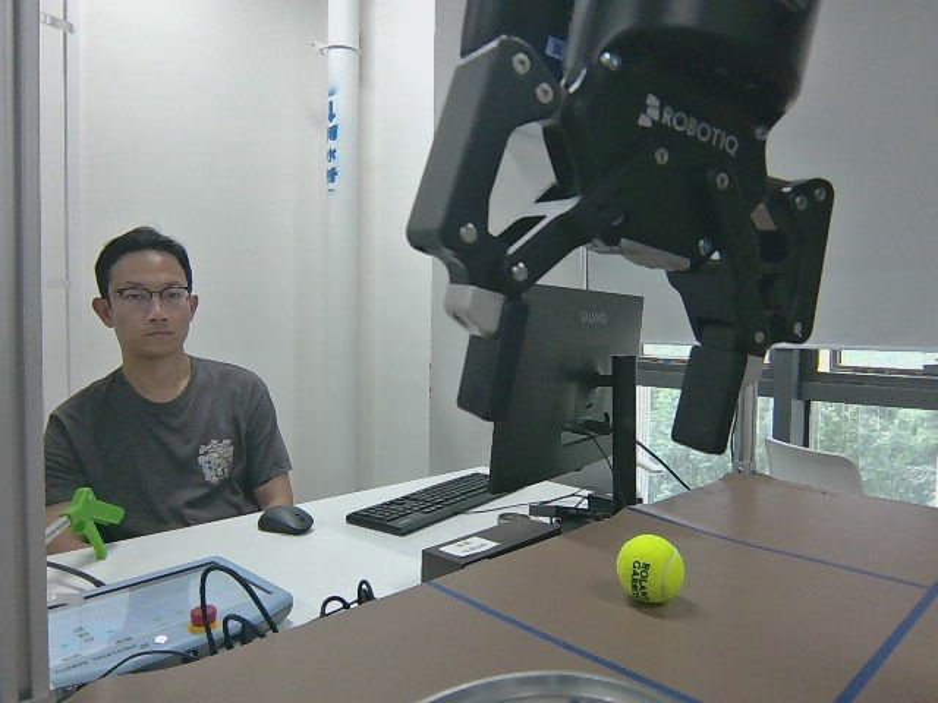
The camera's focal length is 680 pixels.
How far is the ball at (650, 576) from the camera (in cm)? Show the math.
Actual size ≈ 6.7 cm
Edges: (650, 535), (650, 602)
Size in the image = 602 - 535 = 67 px
Distance from the camera = focal length · actual size / size in the image = 680 · 6.7 / 67 = 68.0 cm
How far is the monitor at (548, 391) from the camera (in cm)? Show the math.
Actual size ≈ 31.5 cm
Edges: (544, 479), (553, 287)
Size in the image = √((553 - 544)² + (479 - 287)²) = 192 px
Distance from the camera = focal length · actual size / size in the image = 680 · 31.5 / 192 = 111.6 cm
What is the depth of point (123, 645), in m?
0.751
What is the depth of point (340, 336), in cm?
251.1
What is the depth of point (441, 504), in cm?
136.5
